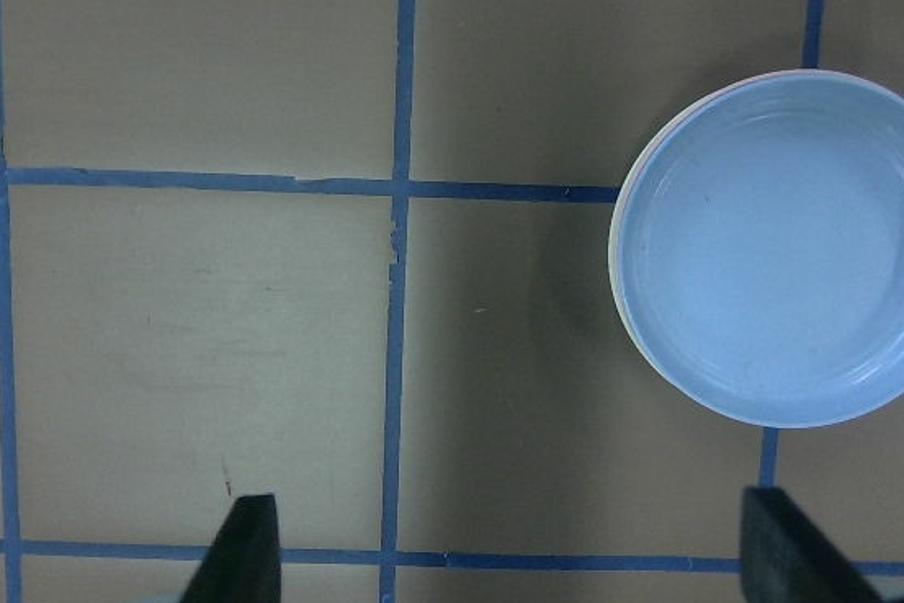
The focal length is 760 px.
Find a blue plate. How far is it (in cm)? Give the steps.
Location: (788, 237)
Endpoints: (787, 72), (787, 427)
Size in the image = 427 - 72 = 355 px
Real size ≈ 20.7 cm
Distance from the camera = focal length · real size / size in the image = 760 · 20.7 / 355 = 44.3 cm
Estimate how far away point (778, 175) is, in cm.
45.1
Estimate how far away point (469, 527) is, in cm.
48.8
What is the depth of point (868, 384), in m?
0.46
